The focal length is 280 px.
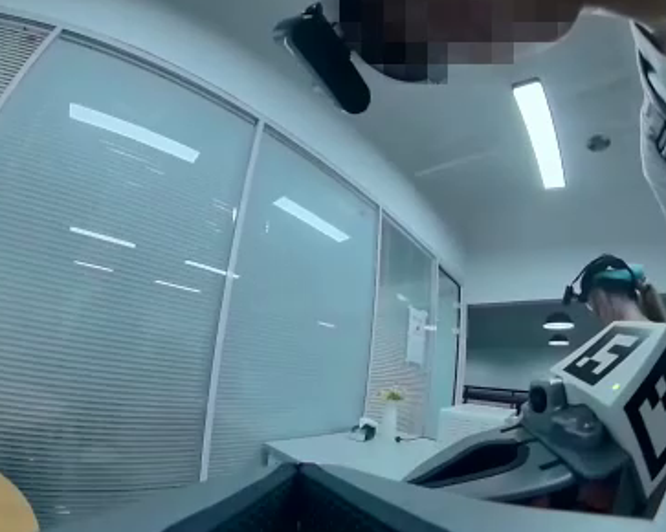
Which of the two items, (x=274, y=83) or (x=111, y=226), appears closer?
(x=111, y=226)

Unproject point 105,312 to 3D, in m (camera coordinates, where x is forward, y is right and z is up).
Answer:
(0.739, -0.754, -0.120)

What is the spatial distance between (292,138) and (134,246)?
1.033 m

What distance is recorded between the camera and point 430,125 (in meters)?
2.661

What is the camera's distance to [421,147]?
2929 millimetres

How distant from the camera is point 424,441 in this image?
4.497 ft

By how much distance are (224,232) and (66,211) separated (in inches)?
24.01

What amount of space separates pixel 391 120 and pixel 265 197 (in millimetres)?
1808

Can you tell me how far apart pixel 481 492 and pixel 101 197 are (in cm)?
118.3

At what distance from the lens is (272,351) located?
1.206 meters

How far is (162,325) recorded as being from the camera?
876 millimetres

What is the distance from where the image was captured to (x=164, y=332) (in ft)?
2.870

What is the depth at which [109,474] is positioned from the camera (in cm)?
58.2

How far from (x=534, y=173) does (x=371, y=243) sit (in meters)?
2.375

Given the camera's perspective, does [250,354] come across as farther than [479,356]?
No

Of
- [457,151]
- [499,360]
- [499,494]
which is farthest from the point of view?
[499,360]

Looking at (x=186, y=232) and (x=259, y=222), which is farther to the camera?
(x=259, y=222)

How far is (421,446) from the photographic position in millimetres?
1258

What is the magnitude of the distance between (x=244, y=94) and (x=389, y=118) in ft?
5.143

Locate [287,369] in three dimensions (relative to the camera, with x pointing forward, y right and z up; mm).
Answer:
(1243, -216, -492)

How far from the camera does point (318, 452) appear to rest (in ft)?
3.362

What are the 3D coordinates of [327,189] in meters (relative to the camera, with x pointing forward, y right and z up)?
(1.706, -0.029, 0.461)

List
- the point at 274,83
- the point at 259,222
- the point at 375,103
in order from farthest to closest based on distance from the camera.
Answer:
1. the point at 375,103
2. the point at 274,83
3. the point at 259,222
